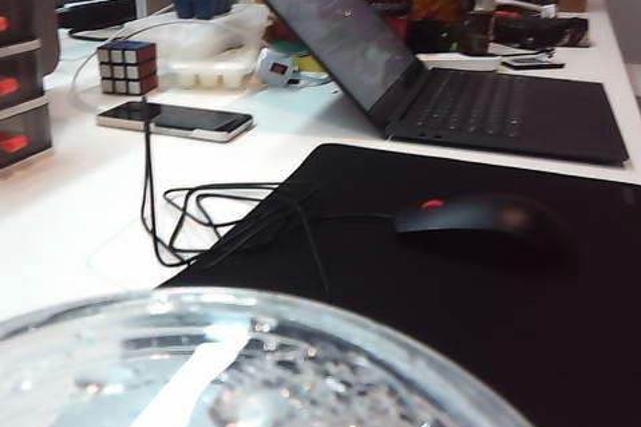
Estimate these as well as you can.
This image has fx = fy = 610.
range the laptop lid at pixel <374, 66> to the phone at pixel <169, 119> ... 25 cm.
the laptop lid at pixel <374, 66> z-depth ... 72 cm.
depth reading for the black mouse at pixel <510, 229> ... 38 cm.
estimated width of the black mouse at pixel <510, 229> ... 4 cm.
